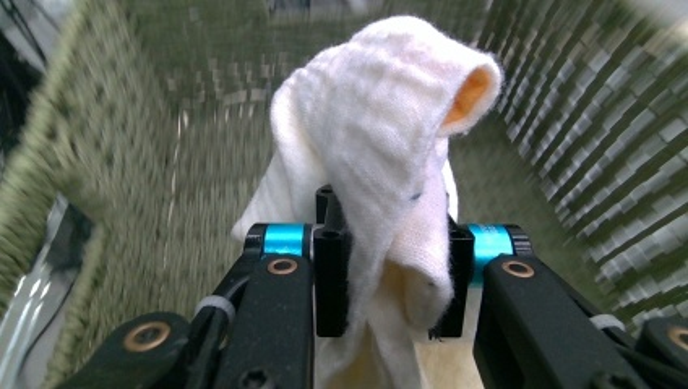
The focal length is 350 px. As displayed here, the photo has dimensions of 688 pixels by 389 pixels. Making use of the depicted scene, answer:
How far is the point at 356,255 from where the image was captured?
0.09 meters

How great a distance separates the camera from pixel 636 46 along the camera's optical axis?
0.529 ft

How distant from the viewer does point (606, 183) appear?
192 millimetres

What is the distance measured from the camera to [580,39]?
191 mm

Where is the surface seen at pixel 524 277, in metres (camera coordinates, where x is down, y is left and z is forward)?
(0.016, -0.036, 0.069)

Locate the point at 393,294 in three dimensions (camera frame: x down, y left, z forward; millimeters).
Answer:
(24, -12, 86)

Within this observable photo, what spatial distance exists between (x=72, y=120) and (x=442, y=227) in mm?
145

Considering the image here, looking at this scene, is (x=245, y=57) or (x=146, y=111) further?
(x=245, y=57)

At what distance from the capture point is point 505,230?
0.280 feet

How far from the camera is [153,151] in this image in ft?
0.73

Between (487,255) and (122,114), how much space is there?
18.9 cm

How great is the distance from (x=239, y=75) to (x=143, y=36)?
0.07m

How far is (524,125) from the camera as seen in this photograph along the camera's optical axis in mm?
253

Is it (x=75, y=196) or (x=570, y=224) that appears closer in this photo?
(x=75, y=196)

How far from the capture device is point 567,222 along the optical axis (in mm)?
223

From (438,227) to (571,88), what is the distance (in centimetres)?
17.9

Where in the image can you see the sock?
(382, 162)

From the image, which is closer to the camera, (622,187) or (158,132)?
(622,187)
